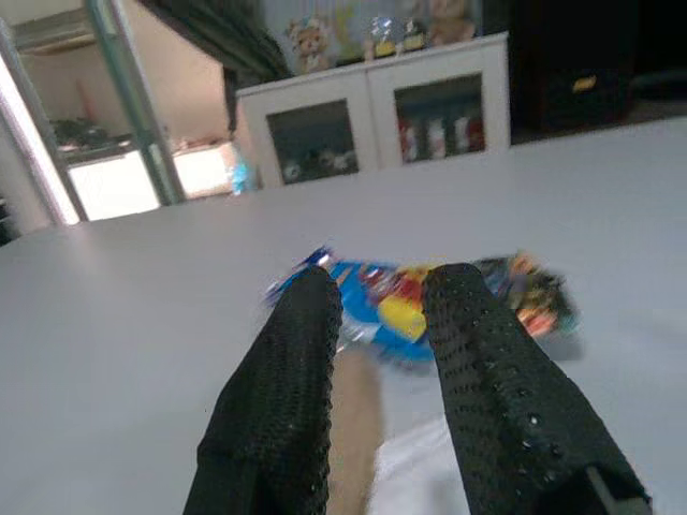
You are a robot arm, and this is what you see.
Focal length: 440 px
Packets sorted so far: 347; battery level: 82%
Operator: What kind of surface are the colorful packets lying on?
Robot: A plain white tabletop
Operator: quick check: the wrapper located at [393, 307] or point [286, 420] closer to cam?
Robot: point [286, 420]
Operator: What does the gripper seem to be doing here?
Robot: It seems to be reaching toward the colorful packets to pick one up.
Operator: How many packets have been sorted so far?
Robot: So far, 347 packets have been sorted.
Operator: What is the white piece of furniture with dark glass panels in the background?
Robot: A cabinet
